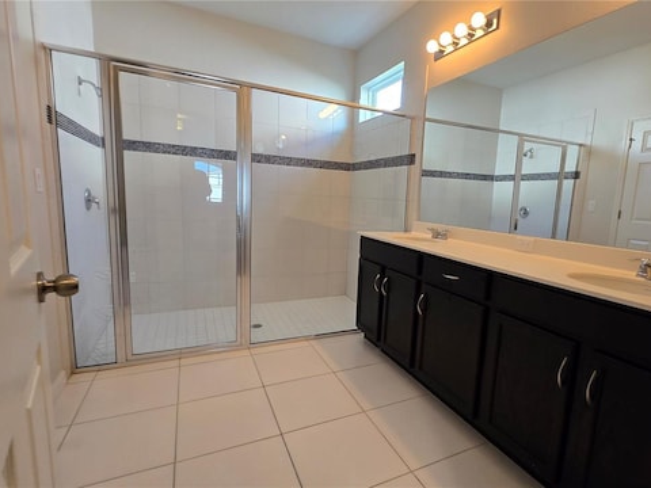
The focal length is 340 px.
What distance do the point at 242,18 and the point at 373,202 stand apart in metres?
2.03

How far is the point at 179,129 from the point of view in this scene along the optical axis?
295 centimetres

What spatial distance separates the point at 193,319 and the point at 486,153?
2.57 metres

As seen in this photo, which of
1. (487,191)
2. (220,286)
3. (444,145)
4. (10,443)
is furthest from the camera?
(220,286)

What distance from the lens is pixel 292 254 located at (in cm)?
349

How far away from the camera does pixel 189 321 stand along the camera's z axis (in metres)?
2.90

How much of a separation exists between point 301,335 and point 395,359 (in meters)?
0.86

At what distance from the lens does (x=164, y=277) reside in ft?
9.71

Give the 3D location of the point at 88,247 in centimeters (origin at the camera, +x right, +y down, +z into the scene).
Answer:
(-145, 2, 233)

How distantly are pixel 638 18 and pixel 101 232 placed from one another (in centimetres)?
306

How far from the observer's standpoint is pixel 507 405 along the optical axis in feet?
4.44

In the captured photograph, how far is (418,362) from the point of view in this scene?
194 centimetres

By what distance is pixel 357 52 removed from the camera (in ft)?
11.8

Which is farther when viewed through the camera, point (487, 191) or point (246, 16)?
point (246, 16)

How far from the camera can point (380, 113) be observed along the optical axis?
119 inches

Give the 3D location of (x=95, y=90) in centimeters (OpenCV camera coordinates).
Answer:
(-139, -95, 230)

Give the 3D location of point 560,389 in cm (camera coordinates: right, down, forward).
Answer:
(85, 52, 113)

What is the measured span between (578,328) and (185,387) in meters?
2.00

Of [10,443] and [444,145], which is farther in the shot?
[444,145]

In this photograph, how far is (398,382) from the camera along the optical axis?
2062mm

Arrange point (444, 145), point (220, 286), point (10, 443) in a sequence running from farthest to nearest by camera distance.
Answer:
point (220, 286), point (444, 145), point (10, 443)

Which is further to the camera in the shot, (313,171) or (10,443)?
(313,171)

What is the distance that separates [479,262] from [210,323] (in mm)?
2188
